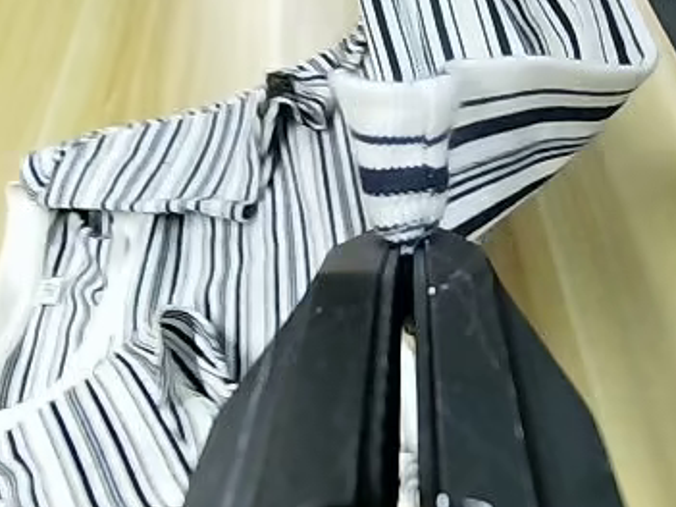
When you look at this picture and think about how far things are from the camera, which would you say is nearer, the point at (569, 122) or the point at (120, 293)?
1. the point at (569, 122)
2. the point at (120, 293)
1
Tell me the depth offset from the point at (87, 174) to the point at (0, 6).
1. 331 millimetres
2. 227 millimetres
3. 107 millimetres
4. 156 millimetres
4
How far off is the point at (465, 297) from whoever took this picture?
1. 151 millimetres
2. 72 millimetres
2
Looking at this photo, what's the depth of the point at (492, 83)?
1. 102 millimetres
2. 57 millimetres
1
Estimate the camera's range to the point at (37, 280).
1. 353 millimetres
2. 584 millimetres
1
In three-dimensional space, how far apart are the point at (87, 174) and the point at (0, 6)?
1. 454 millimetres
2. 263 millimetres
2
